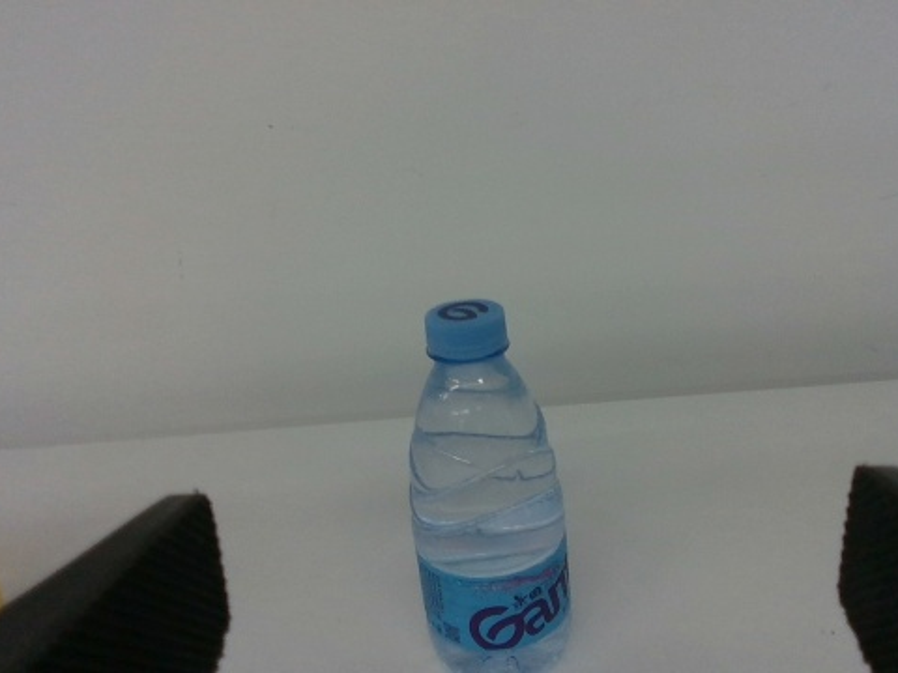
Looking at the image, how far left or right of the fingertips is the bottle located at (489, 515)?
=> left 1.1 cm
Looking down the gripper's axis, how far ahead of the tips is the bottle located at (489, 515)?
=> 17.9 cm
